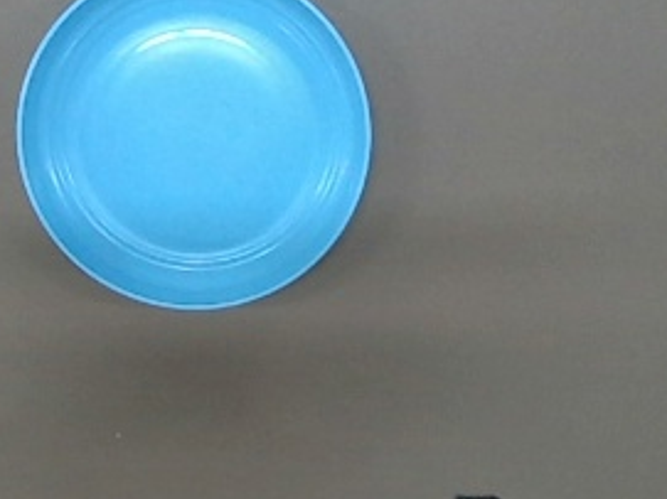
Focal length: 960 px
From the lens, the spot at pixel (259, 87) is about 53.6 cm away.
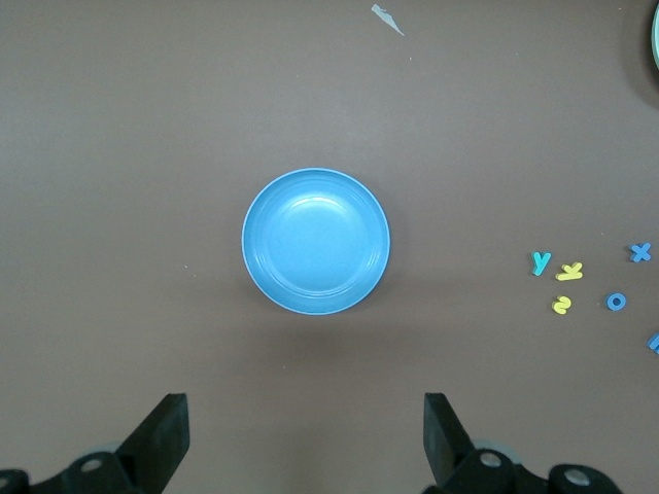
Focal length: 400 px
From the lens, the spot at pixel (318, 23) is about 51.3 cm away.
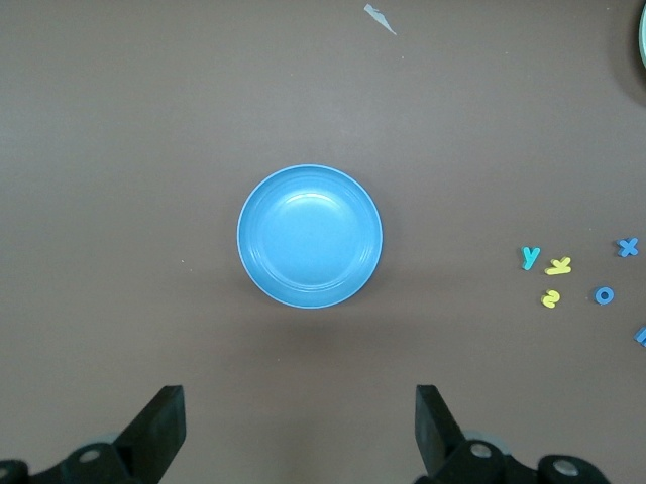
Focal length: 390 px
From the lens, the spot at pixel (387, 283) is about 56.2 cm away.
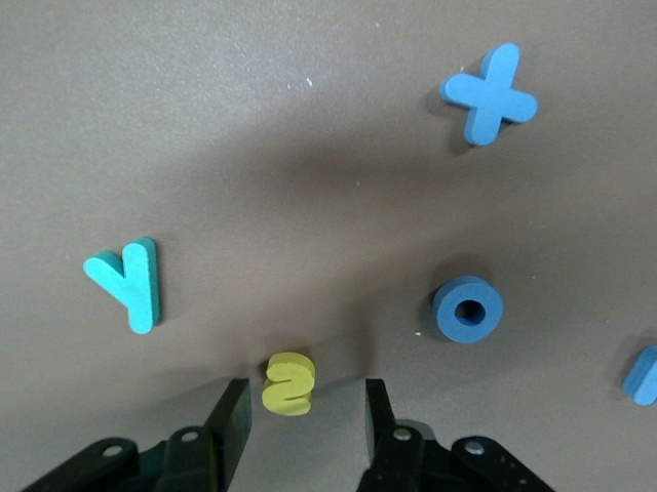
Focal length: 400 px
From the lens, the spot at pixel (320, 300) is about 15.0 cm away.
